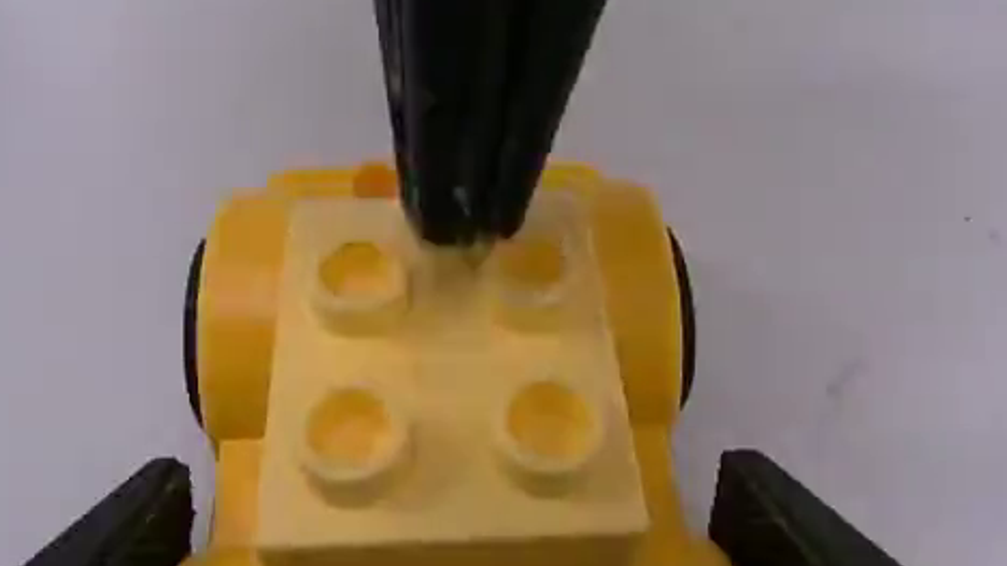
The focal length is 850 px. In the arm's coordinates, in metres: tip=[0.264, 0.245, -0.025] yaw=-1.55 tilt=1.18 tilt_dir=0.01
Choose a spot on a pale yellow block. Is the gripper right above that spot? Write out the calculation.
Pale yellow block: at (457, 405)
Spot straight below the gripper: (464, 506)
Gap right in the image ≈ -0.001 m
Gap up in the image ≈ 0.000 m
Image right, in the arm's axes = (cos(yaw), sin(yaw)) = (cos(-1.55), sin(-1.55)) = (0.021, -1.000)
Image up, in the arm's axes = (-sin(yaw), cos(yaw)) = (1.000, 0.021)
Move = gap right * image right + gap up * image up = -0.001 * (0.021, -1.000) + 0.000 * (1.000, 0.021) = (0.000, 0.001) m
Target = tip + move = (0.264, 0.245) + (0.000, 0.001) = (0.264, 0.246) m
Distance to move = sqrt(0.000^2 + 0.001^2) = 0.001 m
Lined up (within 0.02 m)? 0.001 < 0.02, so yes
